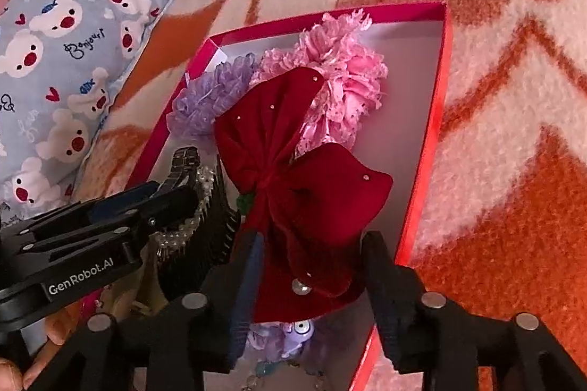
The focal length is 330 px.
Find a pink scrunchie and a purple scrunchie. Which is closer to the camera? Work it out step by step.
Pink scrunchie: pixel (343, 88), depth ≈ 16.3 cm
Purple scrunchie: pixel (208, 99), depth ≈ 22.3 cm
Depths: 16.3 < 22.3
Closer to the camera: pink scrunchie
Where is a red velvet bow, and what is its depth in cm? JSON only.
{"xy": [311, 205], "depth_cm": 12.8}
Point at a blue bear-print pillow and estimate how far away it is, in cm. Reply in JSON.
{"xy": [88, 14], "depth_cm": 32.1}
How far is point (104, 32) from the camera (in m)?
0.341
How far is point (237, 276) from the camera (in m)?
0.093
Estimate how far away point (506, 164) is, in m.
0.140
